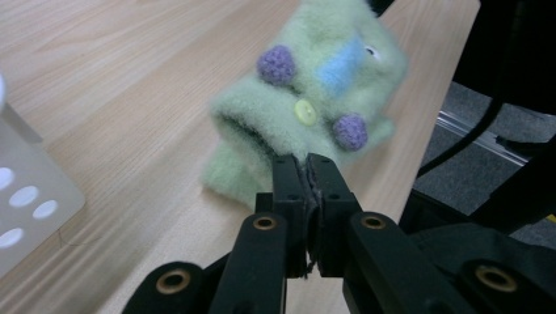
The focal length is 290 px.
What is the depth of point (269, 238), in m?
0.063
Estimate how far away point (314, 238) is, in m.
0.080
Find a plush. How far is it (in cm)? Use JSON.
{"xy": [299, 107], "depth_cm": 11.8}
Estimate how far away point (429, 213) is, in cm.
29.8
